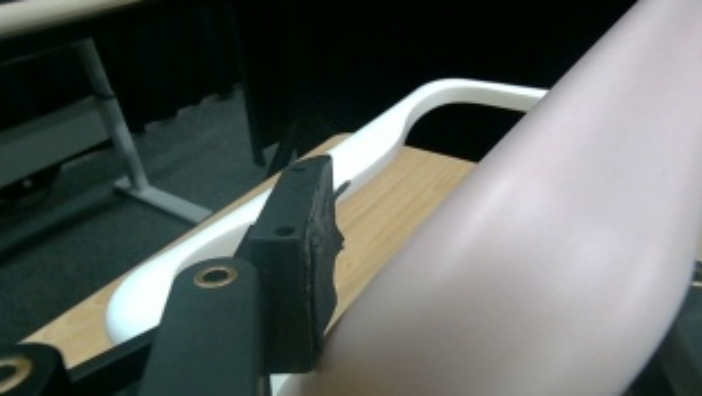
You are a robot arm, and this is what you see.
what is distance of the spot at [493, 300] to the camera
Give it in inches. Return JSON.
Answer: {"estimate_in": 2.5}
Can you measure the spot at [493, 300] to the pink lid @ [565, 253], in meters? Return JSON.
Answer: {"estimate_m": 0.012}
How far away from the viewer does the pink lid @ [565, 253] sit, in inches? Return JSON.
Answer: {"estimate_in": 2.5}
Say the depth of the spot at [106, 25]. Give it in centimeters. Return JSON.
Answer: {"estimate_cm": 109.2}
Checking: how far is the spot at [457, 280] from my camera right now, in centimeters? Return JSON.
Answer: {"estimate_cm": 6.7}
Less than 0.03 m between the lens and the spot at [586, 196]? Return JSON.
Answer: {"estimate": false}
